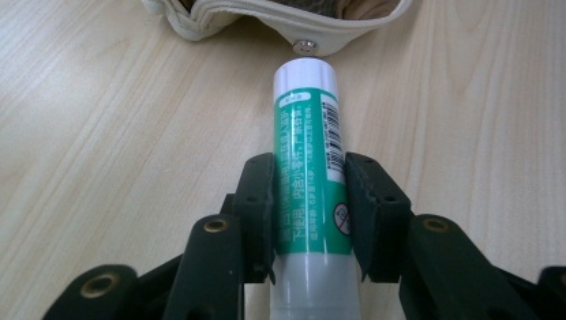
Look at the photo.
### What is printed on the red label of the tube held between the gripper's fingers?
The label is green, not red, and it has small white text, a barcode and a round symbol on it.

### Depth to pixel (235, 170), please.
Depth: 124 mm.

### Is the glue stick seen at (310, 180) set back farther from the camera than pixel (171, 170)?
nope

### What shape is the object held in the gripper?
A cylinder

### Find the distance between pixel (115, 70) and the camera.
It's 149 mm away.

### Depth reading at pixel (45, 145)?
Looks like 133 mm.

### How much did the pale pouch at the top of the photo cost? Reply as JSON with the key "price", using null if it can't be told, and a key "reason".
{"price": null, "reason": "The photo doesn't show what the pouch cost."}

